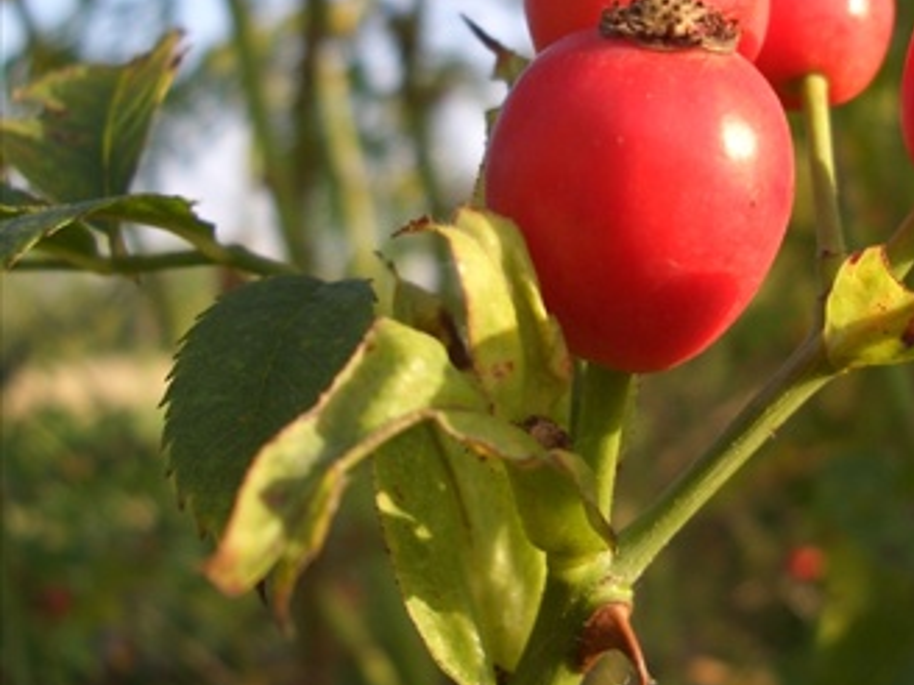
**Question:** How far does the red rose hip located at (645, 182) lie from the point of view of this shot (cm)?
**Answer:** Approximately 9.0 centimeters.

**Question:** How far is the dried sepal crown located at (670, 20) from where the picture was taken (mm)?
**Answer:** Close to 92 millimeters.

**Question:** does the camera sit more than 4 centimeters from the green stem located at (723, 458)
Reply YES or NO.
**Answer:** YES.

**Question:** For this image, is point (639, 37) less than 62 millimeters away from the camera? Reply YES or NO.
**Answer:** NO.

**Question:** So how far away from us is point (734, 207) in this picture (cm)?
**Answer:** It's roughly 9.1 centimeters from the lens.

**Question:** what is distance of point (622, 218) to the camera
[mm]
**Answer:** Close to 90 millimeters.

